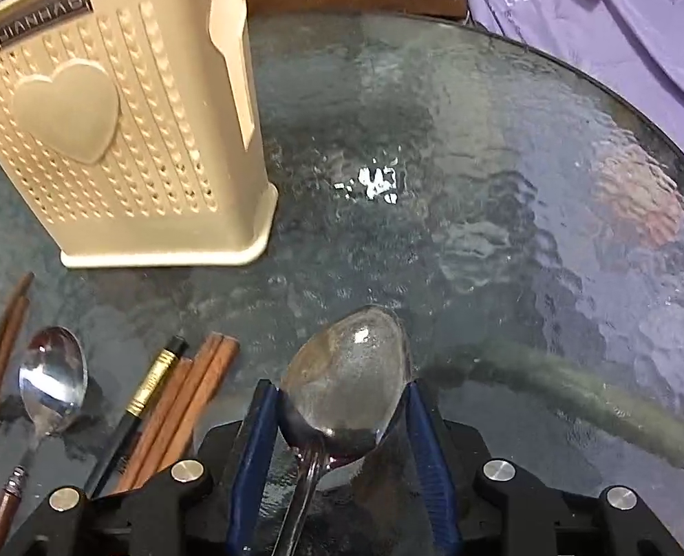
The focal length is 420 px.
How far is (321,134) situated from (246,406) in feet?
0.654

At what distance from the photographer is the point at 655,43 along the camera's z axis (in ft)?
1.414

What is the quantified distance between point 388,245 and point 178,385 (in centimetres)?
12.3

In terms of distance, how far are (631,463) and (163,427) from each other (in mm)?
194

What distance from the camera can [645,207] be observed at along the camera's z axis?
229 millimetres

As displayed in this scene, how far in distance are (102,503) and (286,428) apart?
0.202 ft

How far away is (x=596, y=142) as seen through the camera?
27.8 cm

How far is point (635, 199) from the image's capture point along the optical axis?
23.4 centimetres

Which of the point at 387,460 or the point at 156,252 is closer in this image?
the point at 387,460

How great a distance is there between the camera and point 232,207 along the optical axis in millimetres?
187

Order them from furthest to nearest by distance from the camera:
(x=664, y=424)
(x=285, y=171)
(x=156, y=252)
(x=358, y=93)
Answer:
1. (x=358, y=93)
2. (x=285, y=171)
3. (x=156, y=252)
4. (x=664, y=424)

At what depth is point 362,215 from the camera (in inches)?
9.18

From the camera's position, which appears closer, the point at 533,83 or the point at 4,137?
the point at 4,137

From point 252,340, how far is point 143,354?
54 mm

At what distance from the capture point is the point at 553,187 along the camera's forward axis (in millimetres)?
243

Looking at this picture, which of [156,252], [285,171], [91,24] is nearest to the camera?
[91,24]

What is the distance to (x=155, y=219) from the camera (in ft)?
0.627

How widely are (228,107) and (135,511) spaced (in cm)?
14.4

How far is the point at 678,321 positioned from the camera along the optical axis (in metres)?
0.174

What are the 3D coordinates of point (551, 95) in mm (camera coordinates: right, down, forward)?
(190, -165, 325)

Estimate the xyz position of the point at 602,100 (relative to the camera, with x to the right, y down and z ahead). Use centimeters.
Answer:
(24.9, -17.0, 32.4)

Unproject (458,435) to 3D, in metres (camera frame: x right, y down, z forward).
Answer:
(0.027, 0.036, 0.089)

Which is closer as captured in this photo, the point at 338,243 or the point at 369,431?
the point at 369,431
